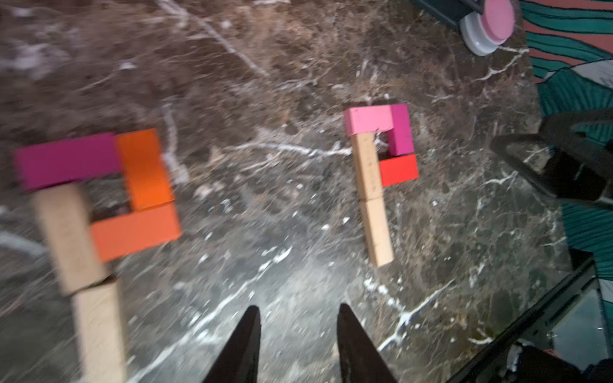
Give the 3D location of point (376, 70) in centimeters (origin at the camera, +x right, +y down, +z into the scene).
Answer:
(9.2, -14.9, 30.8)

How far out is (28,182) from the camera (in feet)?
0.525

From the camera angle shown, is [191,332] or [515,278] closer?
[191,332]

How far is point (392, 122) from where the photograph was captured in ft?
0.976

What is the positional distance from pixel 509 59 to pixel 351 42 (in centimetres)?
33.5

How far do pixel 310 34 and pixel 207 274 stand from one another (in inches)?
10.62

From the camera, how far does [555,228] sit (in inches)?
18.62

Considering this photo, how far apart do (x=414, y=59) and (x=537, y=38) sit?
377 mm

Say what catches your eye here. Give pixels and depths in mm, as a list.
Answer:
- orange-looped letter (65, 234): 169 mm

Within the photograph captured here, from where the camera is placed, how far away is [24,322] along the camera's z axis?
0.559ft

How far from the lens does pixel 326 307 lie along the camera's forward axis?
27.3 cm

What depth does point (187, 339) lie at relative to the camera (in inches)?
8.47

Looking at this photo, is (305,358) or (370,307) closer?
(305,358)

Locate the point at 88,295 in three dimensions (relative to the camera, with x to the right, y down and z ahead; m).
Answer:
(-0.168, 0.075, 0.175)

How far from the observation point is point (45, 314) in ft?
0.575

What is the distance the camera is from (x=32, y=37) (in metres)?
0.171

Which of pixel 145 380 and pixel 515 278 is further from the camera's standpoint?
pixel 515 278

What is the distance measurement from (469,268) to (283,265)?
29.9 centimetres
